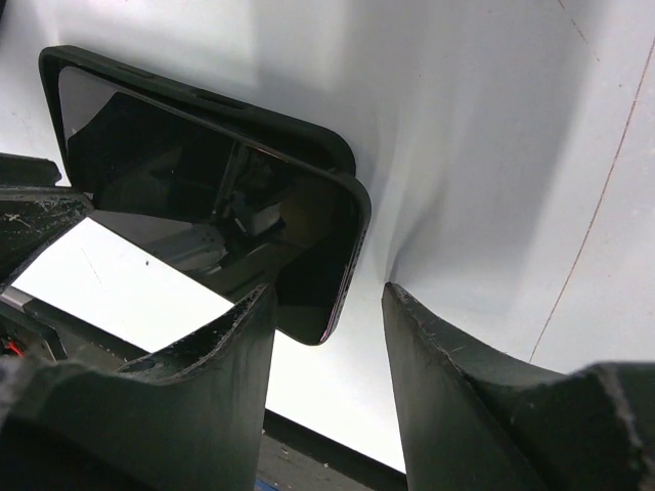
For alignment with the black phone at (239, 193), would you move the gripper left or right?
Left
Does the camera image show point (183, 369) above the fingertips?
No
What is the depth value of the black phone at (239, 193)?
15.2 cm
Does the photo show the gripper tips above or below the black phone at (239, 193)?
Below
